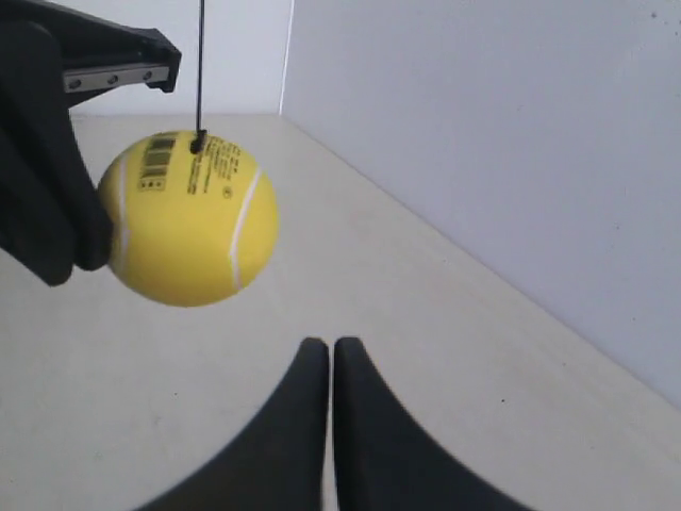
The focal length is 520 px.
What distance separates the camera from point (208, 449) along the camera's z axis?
1.066ft

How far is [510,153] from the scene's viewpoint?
1.802 feet

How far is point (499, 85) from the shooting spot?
55.0 centimetres

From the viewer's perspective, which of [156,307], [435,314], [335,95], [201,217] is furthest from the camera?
[335,95]

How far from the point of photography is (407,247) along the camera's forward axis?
1.974 feet

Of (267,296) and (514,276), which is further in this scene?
(514,276)

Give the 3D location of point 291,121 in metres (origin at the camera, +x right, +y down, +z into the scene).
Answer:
(-0.085, -0.198, 0.931)

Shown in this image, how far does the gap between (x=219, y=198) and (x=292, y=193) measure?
522 mm

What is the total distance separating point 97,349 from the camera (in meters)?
0.383

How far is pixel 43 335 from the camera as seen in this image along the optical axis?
38.7 centimetres

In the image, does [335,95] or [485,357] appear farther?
[335,95]

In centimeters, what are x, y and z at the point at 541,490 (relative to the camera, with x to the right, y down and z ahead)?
(13.0, 16.5, 34.0)

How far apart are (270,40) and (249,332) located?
60.5 centimetres

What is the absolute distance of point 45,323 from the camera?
1.306 ft

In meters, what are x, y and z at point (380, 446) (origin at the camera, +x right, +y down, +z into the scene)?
(0.006, 0.030, 0.074)

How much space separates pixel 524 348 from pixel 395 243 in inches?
7.57

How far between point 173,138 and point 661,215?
414 mm

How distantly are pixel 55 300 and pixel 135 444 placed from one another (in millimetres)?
162

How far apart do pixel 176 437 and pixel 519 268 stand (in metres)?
0.382

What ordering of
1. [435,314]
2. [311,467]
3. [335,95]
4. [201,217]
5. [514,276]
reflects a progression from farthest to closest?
1. [335,95]
2. [514,276]
3. [435,314]
4. [201,217]
5. [311,467]

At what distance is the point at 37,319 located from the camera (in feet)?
1.312

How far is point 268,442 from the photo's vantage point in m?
0.075
